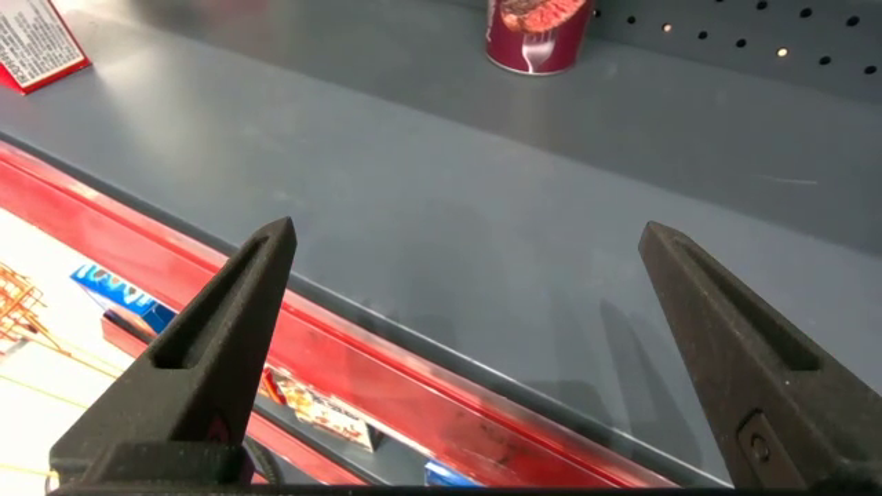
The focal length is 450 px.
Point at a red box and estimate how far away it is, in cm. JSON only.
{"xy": [42, 53], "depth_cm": 28.6}
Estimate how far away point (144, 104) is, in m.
0.282
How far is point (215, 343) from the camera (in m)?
0.080
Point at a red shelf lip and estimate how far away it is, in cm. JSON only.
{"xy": [476, 431], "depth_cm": 16.4}
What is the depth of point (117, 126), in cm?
26.9
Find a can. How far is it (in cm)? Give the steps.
Pixel: (534, 26)
Edges: (487, 37), (583, 37)
Apparent span = 583 - 487 = 96 px
Physical span ≈ 6.4 cm
Distance = focal length · physical span / apparent span = 450 · 6.4 / 96 = 30.0 cm
